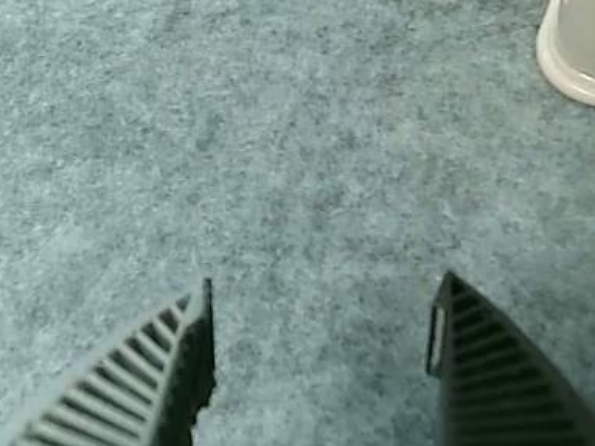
### Depth-wise, how much farther is point (378, 0) than point (546, 437) in cm?
8.8 centimetres.

### distance camera point (25, 179)
Give it in cm.
17.7 centimetres.

### What is the distance between point (546, 437) and point (378, 0), measured point to point in cm?
12.0 centimetres.

### Check whether the distance from the camera to point (342, 320) is below 8 centimetres. Answer yes or no.
No.

### Point (480, 177) — depth in cm?
16.2 centimetres.

### Find the depth of point (330, 230). Give it in cm.
16.3 centimetres.

